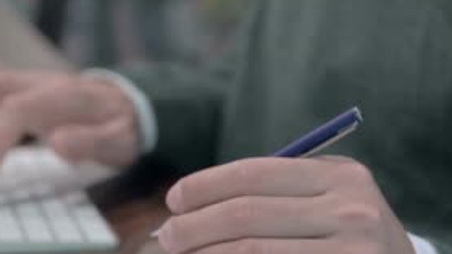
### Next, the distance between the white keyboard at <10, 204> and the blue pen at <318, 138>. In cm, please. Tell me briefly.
That's roughly 23.1 cm.

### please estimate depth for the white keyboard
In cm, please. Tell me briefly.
About 84.1 cm.

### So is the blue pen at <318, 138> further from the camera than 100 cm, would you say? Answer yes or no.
no

